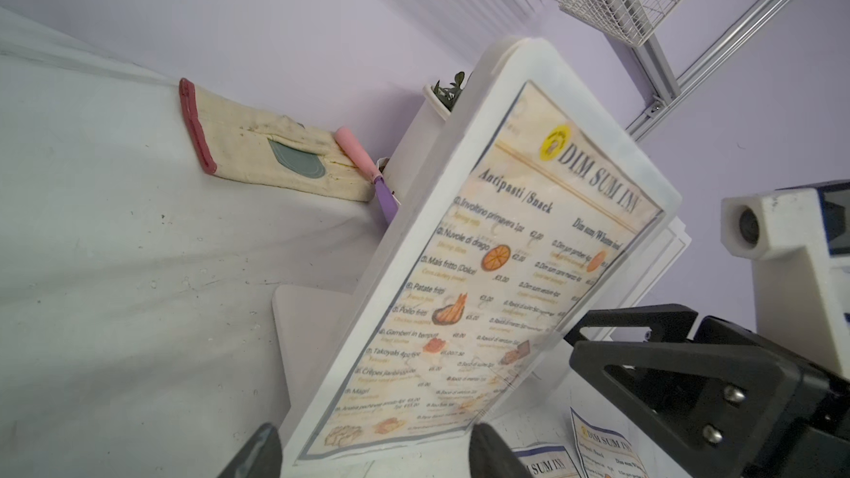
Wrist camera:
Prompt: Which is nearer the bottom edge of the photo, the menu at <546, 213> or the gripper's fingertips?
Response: The gripper's fingertips.

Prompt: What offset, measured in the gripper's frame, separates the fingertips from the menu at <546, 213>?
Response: 7.2 cm right, 4.1 cm up, 7.2 cm forward.

